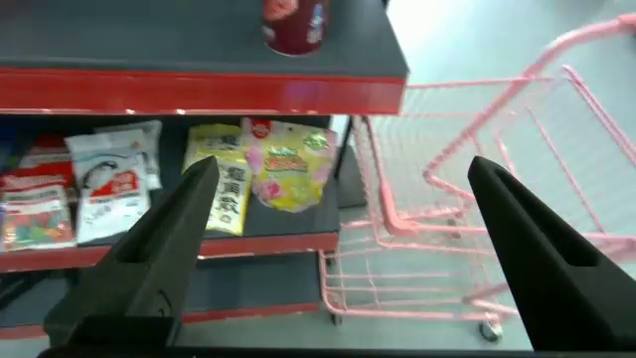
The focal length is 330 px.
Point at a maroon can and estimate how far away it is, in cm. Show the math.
Pixel: (294, 18)
Edge pixels: (263, 27), (324, 27)
Apparent size = 324 - 263 = 61 px
True size ≈ 5.8 cm
Distance = focal length · true size / apparent size = 330 · 5.8 / 61 = 31.4 cm
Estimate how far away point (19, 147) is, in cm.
68.0
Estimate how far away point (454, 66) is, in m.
1.948
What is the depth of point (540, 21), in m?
2.308
